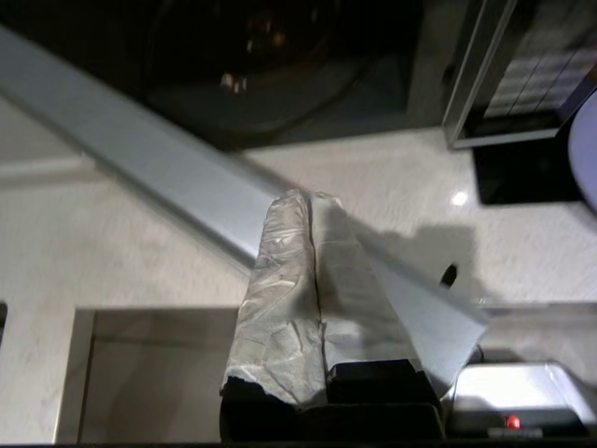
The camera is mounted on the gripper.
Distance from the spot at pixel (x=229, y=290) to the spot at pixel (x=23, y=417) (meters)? Approximately 0.290 m.
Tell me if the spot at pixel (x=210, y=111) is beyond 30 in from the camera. no
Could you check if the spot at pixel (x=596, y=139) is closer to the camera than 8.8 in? no
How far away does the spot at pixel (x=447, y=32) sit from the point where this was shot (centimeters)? It's roughly 33.0 cm from the lens.
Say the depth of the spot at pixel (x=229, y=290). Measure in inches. Close to 17.9 in.
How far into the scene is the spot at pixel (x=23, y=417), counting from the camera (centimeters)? That's 44.4 cm.
